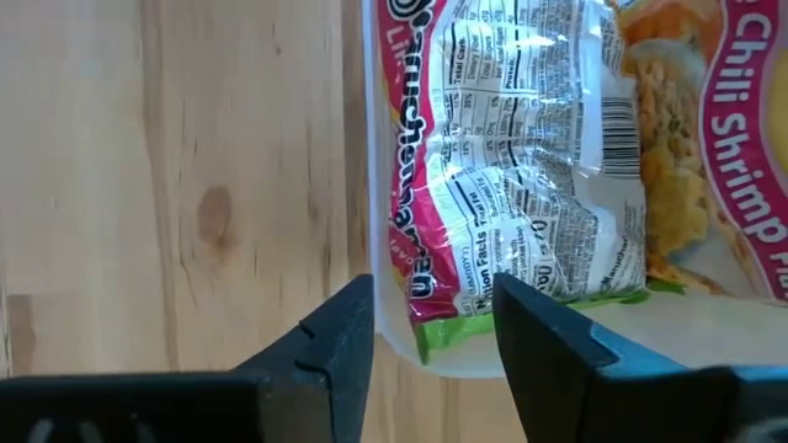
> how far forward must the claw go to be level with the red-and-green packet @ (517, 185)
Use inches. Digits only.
1.2
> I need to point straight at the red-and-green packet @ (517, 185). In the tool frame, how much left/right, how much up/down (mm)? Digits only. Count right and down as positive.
+27, -21
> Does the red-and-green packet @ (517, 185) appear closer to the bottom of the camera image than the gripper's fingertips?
no
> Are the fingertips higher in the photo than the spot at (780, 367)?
yes
